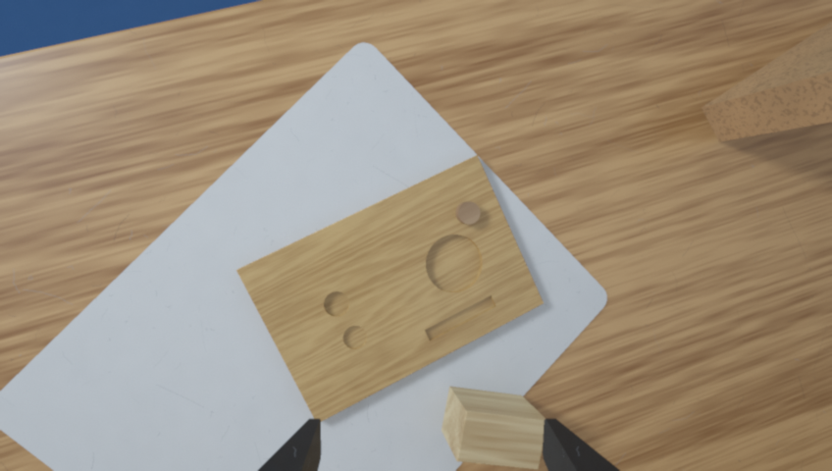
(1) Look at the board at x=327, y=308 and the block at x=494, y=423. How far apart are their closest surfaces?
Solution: ~1 inch
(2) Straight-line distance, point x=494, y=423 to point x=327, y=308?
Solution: ~5 inches
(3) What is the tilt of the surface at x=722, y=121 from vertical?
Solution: ~0°
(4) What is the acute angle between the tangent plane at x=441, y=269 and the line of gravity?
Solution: ~90°
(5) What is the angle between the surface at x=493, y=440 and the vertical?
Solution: ~90°
